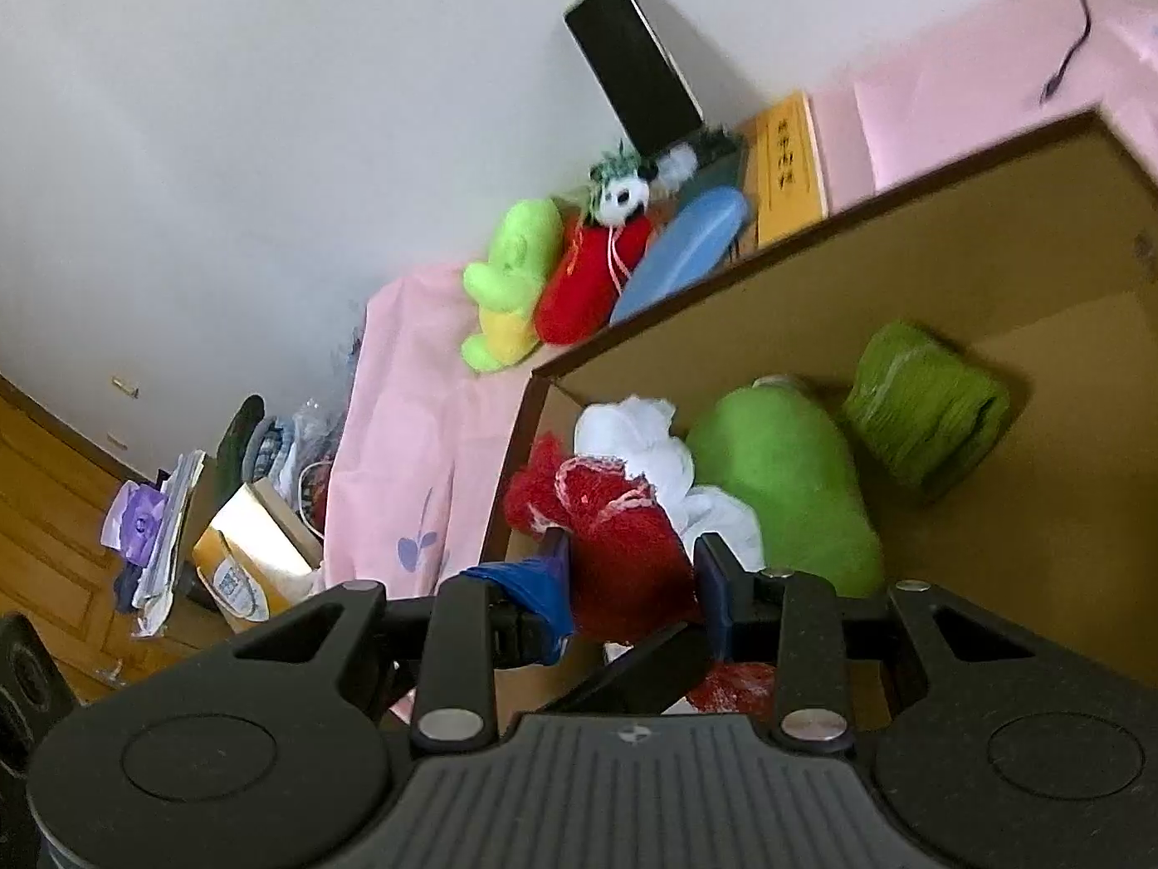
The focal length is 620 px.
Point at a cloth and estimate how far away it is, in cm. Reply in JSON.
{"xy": [632, 431], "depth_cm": 23.4}
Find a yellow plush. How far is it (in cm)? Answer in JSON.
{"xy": [507, 285], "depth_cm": 51.5}
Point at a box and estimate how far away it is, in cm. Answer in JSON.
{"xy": [1130, 521], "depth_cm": 17.6}
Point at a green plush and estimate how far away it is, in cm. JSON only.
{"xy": [765, 442], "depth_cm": 24.0}
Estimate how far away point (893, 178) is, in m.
0.36
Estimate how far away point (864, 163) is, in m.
0.39
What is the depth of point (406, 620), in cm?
8.2
